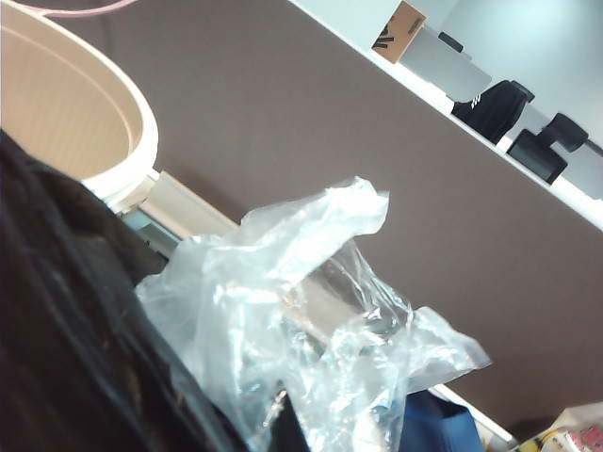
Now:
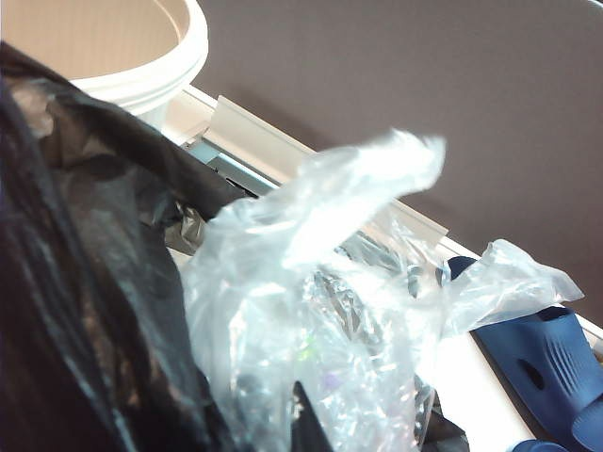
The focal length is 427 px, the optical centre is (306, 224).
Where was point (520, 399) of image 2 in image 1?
out of view
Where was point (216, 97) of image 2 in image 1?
[159, 171]
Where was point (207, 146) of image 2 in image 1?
[141, 214]
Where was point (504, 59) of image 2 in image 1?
[418, 179]
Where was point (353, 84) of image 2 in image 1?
[290, 179]
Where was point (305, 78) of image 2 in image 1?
[247, 167]
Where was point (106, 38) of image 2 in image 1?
[58, 123]
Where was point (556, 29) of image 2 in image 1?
[461, 162]
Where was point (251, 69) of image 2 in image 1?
[196, 151]
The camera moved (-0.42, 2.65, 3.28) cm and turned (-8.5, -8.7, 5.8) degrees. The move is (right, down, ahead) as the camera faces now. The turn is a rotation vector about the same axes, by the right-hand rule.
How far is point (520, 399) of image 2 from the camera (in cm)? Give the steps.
In image 1: out of view, so can't triangulate
Depth ≈ 49.0 cm
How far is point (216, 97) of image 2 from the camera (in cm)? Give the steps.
In image 1: (159, 171)
Lens distortion: small
With the camera's turn undone = (159, 171) rotated by (8.5, 8.7, -5.8) degrees = (218, 120)
Parallax in y = 120 - 97 = 23 px
Pixels from centre = 120 - 224 = -104 px
Depth = (focal length · move down - pixels from centre · move ahead) / parallax = (427 · 2.65 - (-104) · 3.28) / 23 = (1131.55 - (-341.12)) / 23 = 1472.67 / 23 = 64.0 cm
